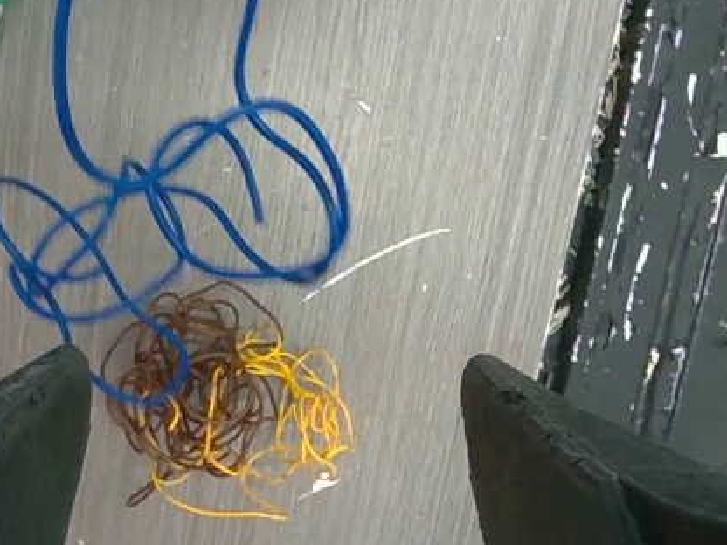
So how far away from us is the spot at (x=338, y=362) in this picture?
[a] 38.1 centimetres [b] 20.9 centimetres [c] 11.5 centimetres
a
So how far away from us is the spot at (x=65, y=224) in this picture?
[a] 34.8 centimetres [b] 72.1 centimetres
a
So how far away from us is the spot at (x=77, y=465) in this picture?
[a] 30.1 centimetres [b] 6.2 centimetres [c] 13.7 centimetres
c
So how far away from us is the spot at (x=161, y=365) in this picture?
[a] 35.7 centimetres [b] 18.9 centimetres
a
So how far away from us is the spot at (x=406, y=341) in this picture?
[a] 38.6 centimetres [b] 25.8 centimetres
a
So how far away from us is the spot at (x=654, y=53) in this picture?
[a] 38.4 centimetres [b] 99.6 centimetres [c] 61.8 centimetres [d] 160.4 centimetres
a
